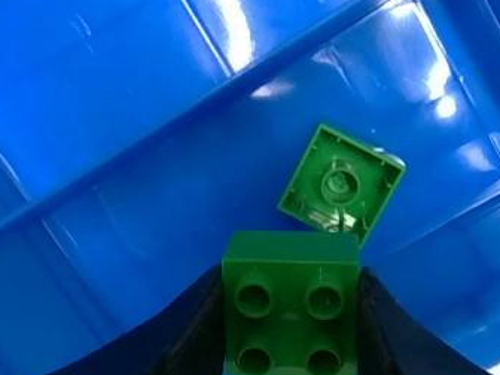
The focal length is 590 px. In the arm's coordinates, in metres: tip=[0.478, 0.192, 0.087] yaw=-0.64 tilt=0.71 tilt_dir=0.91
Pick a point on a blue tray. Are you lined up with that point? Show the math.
Blue tray: pixel (100, 49)
Spot straight below the gripper: (292, 280)
Gap right in the image ≈ -0.069 m
Gap up in the image ≈ 0.064 m
Image right, in the arm's axes = (cos(yaw), sin(yaw)) = (cos(-0.64), sin(-0.64)) = (0.802, -0.597)
Image up, in the arm's axes = (-sin(yaw), cos(yaw)) = (0.597, 0.802)
Move = gap right · image right + gap up · image up = -0.069 · (0.802, -0.597) + 0.064 · (0.597, 0.802) = (-0.017, 0.093) m
Target = tip + move = (0.478, 0.192) + (-0.017, 0.093) = (0.461, 0.285) m
Distance to move = √((-0.017)² + 0.093²) = 0.095 m
Lined up (within 0.02 m)? 0.095 ≥ 0.02, so no
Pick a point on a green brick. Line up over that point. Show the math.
Green brick: pixel (292, 281)
Spot straight below the gripper: (292, 280)
Gap right in the image ≈ 0.000 m
Gap up in the image ≈ 0.005 m
Image right, in the arm's axes = (cos(yaw), sin(yaw)) = (cos(-0.64), sin(-0.64)) = (0.802, -0.597)
Image up, in the arm's axes = (-sin(yaw), cos(yaw)) = (0.597, 0.802)
Move = gap right · image right + gap up · image up = 0.000 · (0.802, -0.597) + 0.005 · (0.597, 0.802) = (0.003, 0.004) m
Target = tip + move = (0.478, 0.192) + (0.003, 0.004) = (0.481, 0.196) m
Distance to move = √(0.003² + 0.004²) = 0.005 m
Lined up already (within 0.02 m)? 0.005 < 0.02, so yes
